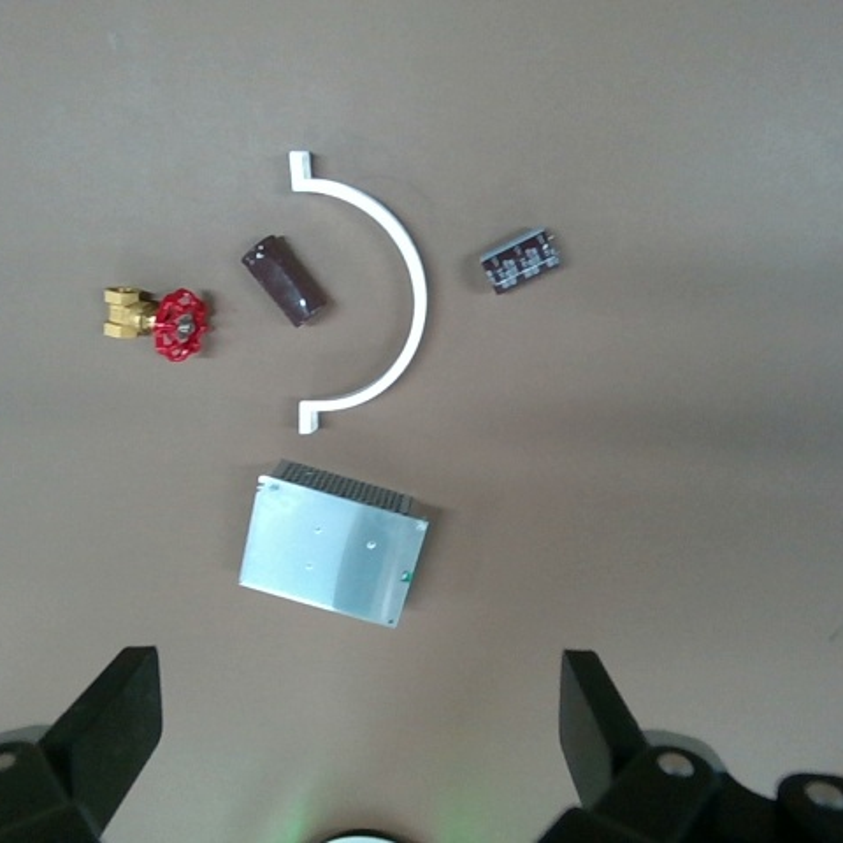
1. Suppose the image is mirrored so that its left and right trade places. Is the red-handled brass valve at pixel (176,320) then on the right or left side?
Right.
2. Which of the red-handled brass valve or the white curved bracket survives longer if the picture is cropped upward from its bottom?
The white curved bracket.
